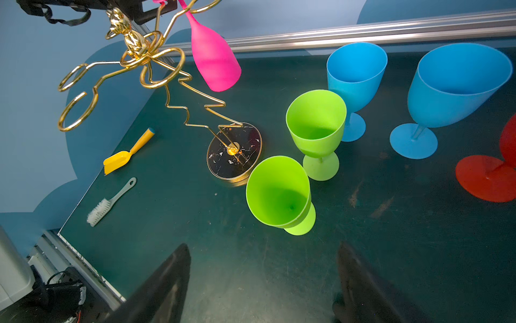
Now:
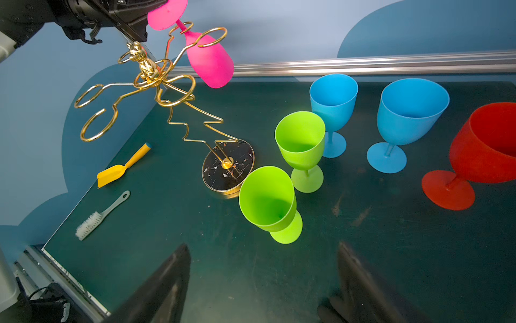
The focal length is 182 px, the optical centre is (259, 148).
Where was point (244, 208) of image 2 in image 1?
[251, 202]
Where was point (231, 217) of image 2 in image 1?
[239, 206]
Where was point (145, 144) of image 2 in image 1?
[148, 130]
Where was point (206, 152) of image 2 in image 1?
[210, 137]
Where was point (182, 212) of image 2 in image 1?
[188, 200]
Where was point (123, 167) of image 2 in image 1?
[128, 153]
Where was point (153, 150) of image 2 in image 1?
[157, 135]
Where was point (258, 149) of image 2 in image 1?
[266, 134]
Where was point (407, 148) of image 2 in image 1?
[440, 130]
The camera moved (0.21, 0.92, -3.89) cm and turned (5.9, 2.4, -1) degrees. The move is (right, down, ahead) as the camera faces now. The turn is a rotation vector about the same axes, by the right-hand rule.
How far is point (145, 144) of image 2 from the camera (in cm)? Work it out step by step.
Same point in image 1: (148, 130)
Lens distortion: small
With the camera's turn undone = (148, 130) rotated by (-5.9, -2.4, 1) degrees = (138, 147)
Parallax in x = 138 - 145 = -7 px, too small to triangulate
Estimated depth ≈ 63.4 cm
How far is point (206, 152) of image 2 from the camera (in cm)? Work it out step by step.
Same point in image 1: (210, 137)
Lens distortion: small
With the camera's turn undone = (210, 137) rotated by (-5.9, -2.4, 1) degrees = (202, 155)
Parallax in x = 202 - 206 = -4 px, too small to triangulate
Estimated depth ≈ 57.5 cm
